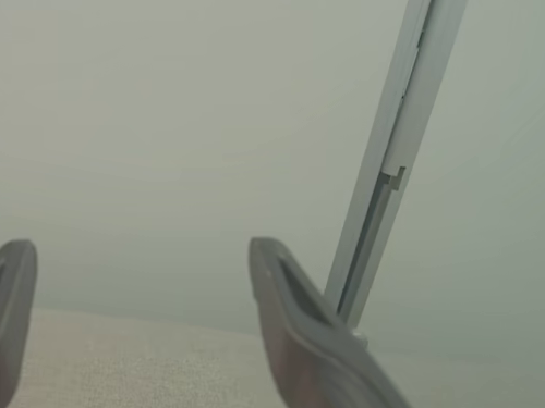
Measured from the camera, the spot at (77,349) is 40.8 cm away.
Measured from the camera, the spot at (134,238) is 73.5 cm away.
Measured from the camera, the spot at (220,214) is 75.6 cm away.
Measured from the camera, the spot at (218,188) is 74.4 cm away.
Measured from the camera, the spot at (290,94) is 73.0 cm away.
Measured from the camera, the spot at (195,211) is 74.5 cm away.
